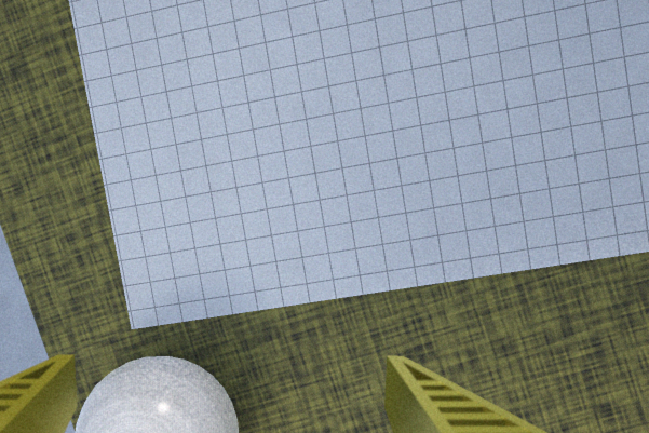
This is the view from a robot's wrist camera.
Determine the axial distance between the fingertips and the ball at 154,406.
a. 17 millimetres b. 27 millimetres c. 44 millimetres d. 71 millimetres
d
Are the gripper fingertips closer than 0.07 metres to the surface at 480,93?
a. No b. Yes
a
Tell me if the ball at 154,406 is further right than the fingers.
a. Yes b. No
b
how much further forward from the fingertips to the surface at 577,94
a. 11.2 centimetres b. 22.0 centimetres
a
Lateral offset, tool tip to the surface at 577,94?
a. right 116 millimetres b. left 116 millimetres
a
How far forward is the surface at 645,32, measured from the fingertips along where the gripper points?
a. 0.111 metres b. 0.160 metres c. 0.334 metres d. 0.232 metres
a
